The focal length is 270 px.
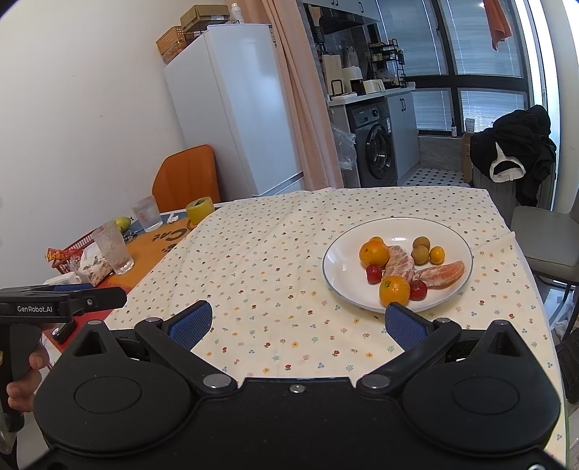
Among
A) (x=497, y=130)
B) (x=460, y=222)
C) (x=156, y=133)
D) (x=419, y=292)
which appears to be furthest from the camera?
(x=156, y=133)

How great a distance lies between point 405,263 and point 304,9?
5.673ft

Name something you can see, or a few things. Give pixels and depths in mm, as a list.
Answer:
- white plate (337, 268): 377 mm

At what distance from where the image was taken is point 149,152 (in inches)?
50.94

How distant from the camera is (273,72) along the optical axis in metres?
1.16

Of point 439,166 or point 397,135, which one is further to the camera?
point 439,166

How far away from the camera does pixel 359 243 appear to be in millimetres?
415

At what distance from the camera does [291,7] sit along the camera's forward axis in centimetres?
104.6

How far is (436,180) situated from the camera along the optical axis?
2.31 m

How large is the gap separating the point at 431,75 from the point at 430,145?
0.77 metres

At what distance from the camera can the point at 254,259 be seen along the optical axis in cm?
49.3

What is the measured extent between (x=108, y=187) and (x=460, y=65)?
302.1 centimetres

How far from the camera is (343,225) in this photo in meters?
0.52

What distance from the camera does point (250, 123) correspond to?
113.4cm

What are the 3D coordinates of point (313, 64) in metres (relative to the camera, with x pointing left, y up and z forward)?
(-0.083, 0.931, 1.218)

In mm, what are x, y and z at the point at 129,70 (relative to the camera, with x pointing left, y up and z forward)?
(935, 938, 1063)

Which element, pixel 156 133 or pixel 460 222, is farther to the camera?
pixel 156 133

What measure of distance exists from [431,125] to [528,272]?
273.2 centimetres
